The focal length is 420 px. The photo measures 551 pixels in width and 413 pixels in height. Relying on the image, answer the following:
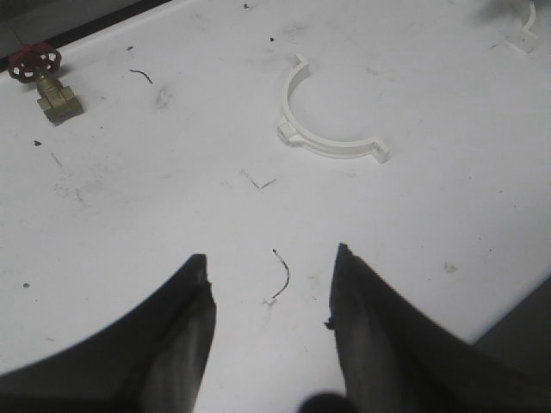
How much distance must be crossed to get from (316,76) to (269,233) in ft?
0.631

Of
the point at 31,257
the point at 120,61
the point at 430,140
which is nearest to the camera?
the point at 31,257

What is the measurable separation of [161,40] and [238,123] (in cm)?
14.9

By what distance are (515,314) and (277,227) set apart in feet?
0.669

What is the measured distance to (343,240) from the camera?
1.214 ft

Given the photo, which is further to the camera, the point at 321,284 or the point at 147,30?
the point at 147,30

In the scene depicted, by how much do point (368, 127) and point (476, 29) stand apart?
0.658ft

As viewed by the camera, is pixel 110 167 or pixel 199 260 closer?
pixel 199 260

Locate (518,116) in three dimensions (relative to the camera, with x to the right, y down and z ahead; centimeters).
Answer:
(24.9, -7.3, 43.7)

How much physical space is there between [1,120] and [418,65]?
44.3 cm

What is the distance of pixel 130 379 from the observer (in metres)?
0.063

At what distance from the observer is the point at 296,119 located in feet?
1.424

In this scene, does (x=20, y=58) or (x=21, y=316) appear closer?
(x=21, y=316)

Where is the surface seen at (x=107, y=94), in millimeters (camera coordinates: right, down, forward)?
(-178, -98, 447)

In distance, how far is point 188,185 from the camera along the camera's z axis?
396 mm

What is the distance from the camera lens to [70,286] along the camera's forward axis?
0.349 meters

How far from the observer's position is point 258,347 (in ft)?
1.073

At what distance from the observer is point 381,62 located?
0.473 meters

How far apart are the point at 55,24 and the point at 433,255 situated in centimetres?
45.9

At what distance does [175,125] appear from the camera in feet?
1.408

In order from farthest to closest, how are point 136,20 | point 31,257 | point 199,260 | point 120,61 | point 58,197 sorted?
point 136,20, point 120,61, point 58,197, point 31,257, point 199,260

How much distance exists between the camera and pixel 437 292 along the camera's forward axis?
34.8cm

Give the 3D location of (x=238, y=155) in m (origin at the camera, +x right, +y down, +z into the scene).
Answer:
(-0.037, -0.031, 0.412)
